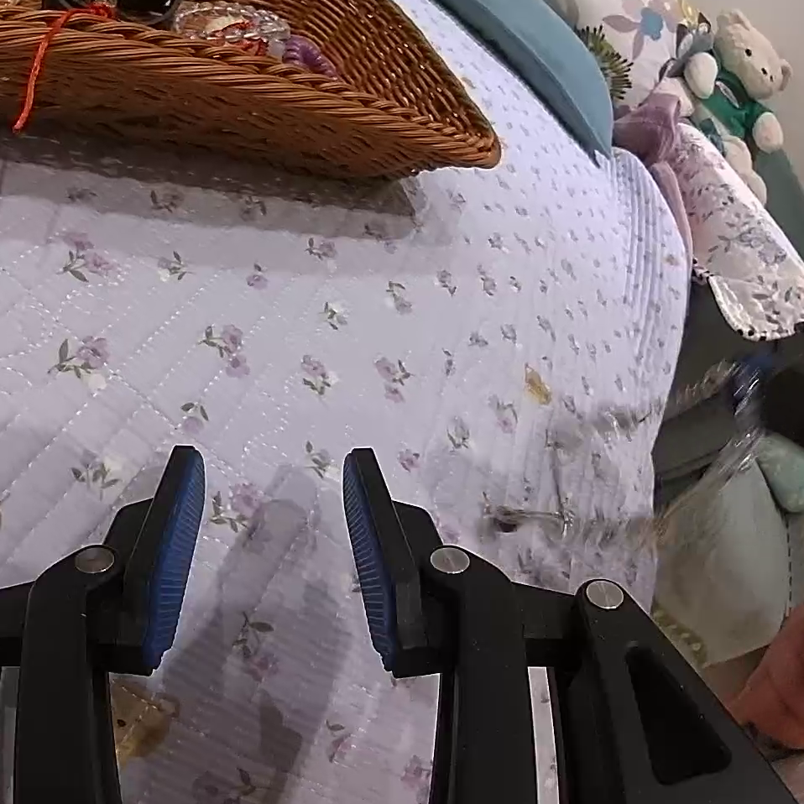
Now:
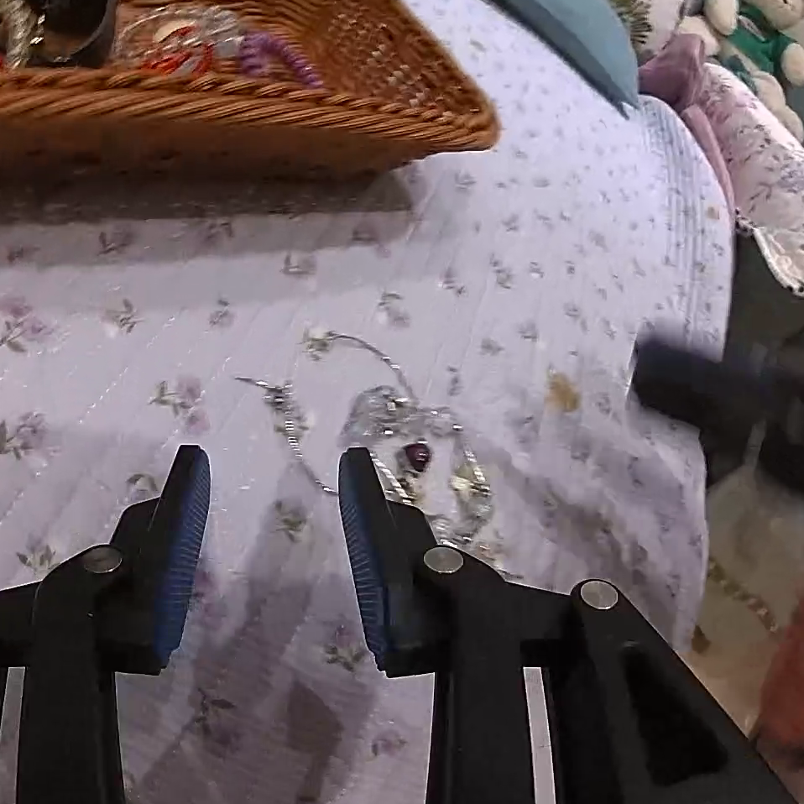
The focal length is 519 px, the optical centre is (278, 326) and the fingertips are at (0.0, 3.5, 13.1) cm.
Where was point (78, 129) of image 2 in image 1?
[161, 89]
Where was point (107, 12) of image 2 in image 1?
out of view
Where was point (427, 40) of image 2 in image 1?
[440, 69]
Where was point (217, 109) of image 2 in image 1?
[286, 93]
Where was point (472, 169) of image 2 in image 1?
[464, 190]
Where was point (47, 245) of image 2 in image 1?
[104, 193]
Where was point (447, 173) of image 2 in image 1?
[442, 190]
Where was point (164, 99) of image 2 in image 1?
[247, 75]
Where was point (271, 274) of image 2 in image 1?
[298, 251]
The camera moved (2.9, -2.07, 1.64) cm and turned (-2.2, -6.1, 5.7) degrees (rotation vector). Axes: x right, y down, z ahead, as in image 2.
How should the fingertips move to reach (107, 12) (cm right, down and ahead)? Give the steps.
Match in image 1: out of view, so can't triangulate
Depth ≈ 16.2 cm
Right of the camera ≈ -6.5 cm
Down from the camera ≈ -11.9 cm
Offset = (right, down, depth) − fingertips = (-6.5, -11.9, 16.2) − (0.0, 3.5, 13.1) = (-6.5, -15.4, 3.1) cm
Between the fingers? no
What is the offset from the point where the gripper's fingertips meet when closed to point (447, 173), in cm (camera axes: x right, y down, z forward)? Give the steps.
Match in image 1: (442, 190)
Lens distortion: small
With the camera's turn undone = (442, 190) rotated by (2.2, 6.1, -5.7) degrees = (491, 143)
Disparity in x = 491 − 447 = 44 px
Pixels from centre = 491 − 278 = 213 px
Depth = (focal length × move right − pixels from centre × move ahead) ÷ disparity = (519 × 2.9 − 213 × 1.64) ÷ 44 = (1505.1 − 349.32) ÷ 44 = 1155.78 ÷ 44 = 26.3 cm
Right of the camera ≈ 9.2 cm
Down from the camera ≈ -8.4 cm
Offset = (right, down, depth) − fingertips = (9.2, -8.4, 26.3) − (0.0, 3.5, 13.1) = (9.2, -11.9, 13.2) cm
Between the fingers? no
